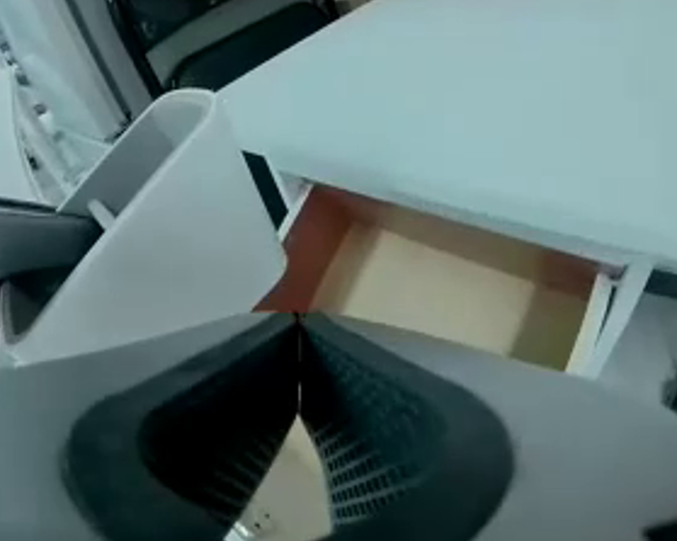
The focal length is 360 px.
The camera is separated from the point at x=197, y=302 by 15.4 cm.
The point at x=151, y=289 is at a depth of 13.4 cm.
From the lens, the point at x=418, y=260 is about 41.7 cm away.
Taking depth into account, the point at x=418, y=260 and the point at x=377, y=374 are 34.2 cm apart.
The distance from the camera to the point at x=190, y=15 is 42.4 cm.
